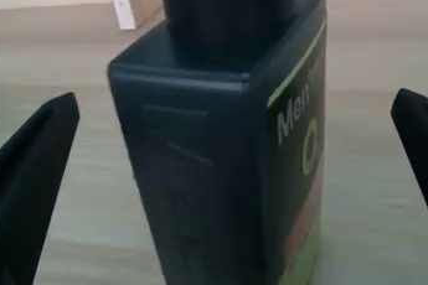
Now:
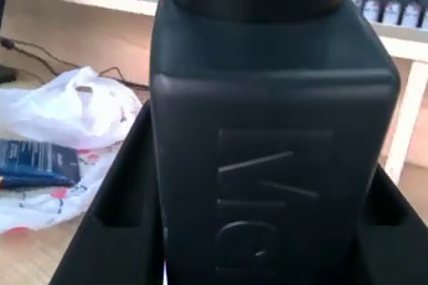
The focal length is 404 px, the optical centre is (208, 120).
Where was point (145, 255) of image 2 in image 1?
on the gripper
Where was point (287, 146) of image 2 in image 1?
on the gripper
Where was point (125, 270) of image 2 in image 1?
on the gripper
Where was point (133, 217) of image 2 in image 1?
on the gripper
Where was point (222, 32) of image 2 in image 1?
on the gripper
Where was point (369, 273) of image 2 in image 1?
on the gripper
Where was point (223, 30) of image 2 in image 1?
on the gripper
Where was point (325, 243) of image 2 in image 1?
on the gripper
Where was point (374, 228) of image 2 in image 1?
on the gripper
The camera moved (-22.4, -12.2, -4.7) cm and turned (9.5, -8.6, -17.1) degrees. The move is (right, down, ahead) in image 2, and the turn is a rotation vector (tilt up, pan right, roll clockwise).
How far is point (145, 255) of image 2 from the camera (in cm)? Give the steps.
In image 1: it moves with the camera, so can't triangulate
Depth ≈ 7.4 cm
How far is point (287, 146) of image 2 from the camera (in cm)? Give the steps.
In image 1: it moves with the camera, so can't triangulate
Depth ≈ 6.1 cm
